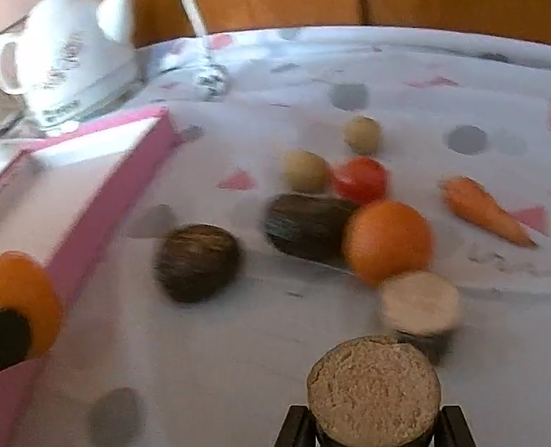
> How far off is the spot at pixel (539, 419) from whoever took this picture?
I'd estimate 12.4 centimeters.
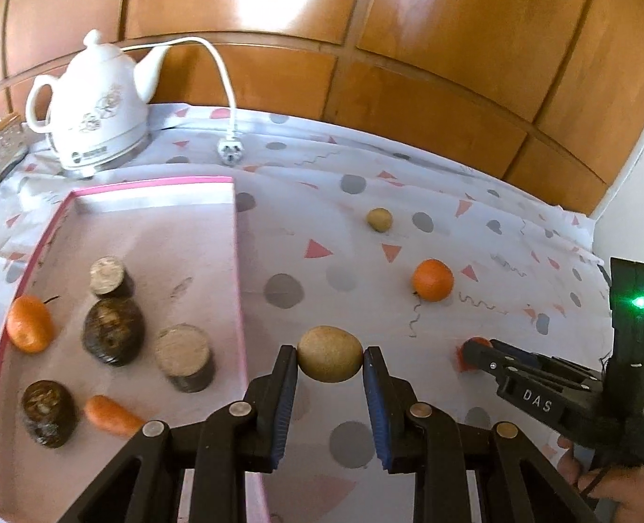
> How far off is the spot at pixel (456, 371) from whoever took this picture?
I'd estimate 20.6 centimeters.
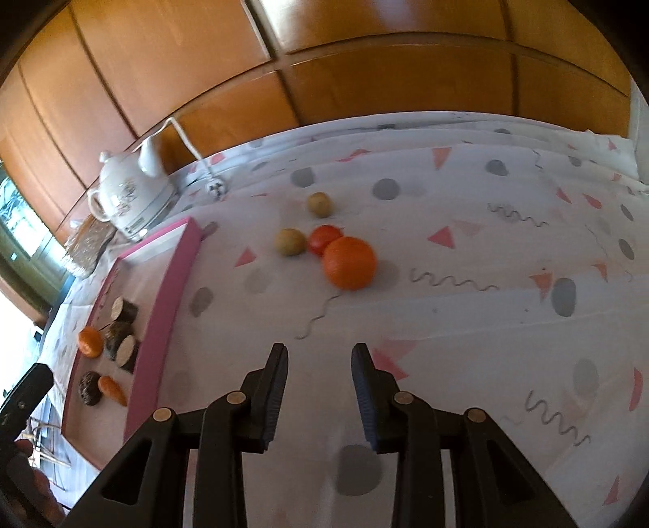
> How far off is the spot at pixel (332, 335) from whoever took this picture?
I'd estimate 16.5 centimeters.
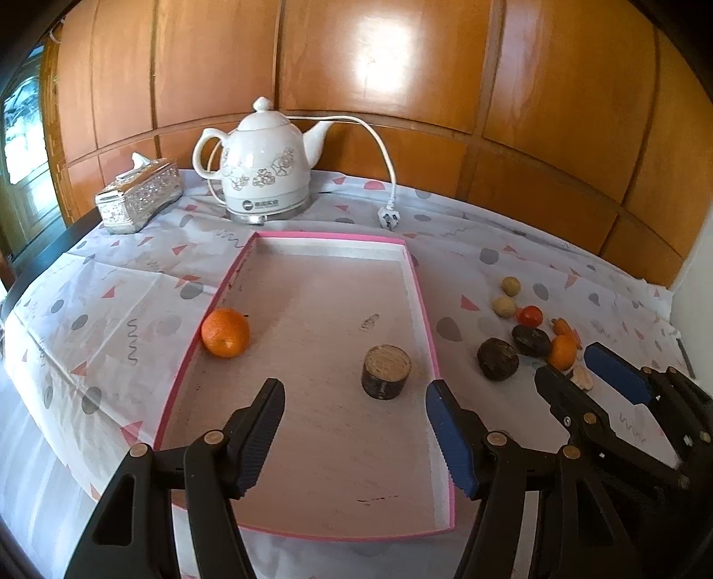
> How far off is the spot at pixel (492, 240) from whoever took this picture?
I'd estimate 41.1 centimeters.
